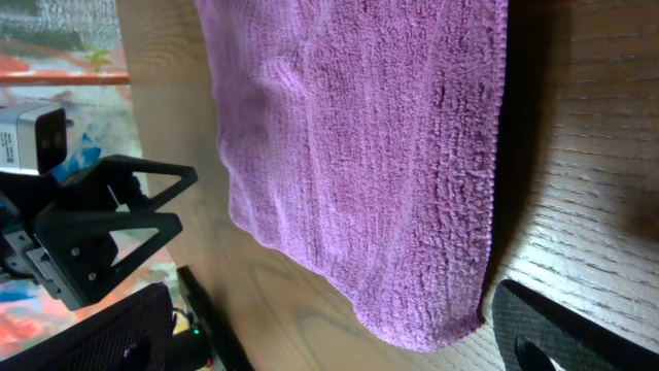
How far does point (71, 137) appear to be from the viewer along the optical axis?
40.68 inches

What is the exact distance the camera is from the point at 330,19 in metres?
0.17

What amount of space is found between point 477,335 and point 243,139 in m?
0.23

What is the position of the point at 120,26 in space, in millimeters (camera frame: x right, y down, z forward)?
(-478, -367, 769)

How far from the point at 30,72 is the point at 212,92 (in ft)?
3.17

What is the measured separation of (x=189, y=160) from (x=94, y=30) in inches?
32.73

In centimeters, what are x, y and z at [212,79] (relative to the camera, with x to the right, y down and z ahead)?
(-11.6, -10.6, 34.1)

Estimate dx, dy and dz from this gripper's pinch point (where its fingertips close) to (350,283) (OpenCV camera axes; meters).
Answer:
(0.014, 0.024, 0.103)

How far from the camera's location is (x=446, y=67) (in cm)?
11.0

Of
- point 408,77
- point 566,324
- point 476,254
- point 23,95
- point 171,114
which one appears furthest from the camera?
point 23,95

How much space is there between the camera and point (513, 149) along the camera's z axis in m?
0.12

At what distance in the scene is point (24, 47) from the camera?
926mm

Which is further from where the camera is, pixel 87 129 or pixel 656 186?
pixel 87 129

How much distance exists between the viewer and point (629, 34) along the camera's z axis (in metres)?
0.09

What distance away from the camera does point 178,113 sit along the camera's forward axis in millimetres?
490

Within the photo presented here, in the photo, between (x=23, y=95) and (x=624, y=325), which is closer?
(x=624, y=325)

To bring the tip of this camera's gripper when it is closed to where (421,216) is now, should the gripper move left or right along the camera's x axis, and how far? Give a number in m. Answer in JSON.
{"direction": "right", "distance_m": 0.034}

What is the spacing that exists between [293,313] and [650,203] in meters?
0.26

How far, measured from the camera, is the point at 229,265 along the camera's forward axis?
427 millimetres

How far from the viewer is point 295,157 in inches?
8.98

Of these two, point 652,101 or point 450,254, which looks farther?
point 450,254

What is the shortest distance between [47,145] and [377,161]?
22.6 centimetres

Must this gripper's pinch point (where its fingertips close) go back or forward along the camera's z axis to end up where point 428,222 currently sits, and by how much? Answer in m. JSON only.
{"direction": "forward", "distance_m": 0.021}

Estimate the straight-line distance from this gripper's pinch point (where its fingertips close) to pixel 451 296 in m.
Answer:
0.05

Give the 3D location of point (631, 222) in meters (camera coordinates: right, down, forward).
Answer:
(0.087, 0.011, 0.094)

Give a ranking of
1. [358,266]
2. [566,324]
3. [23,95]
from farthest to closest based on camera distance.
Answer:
[23,95] > [358,266] > [566,324]

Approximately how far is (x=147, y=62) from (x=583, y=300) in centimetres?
68.7
